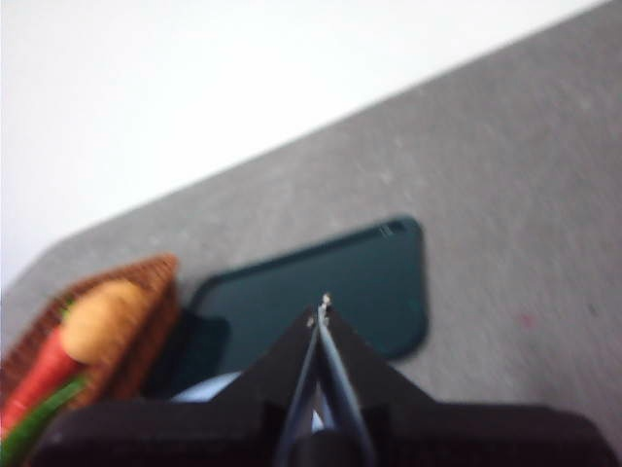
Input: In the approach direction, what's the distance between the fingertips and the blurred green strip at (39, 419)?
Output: 0.199 m
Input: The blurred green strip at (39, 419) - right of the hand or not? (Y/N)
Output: N
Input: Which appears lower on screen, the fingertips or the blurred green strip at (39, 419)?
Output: the blurred green strip at (39, 419)
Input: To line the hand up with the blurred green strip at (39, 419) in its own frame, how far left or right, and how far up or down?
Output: left by 0.249 m, down by 0.224 m
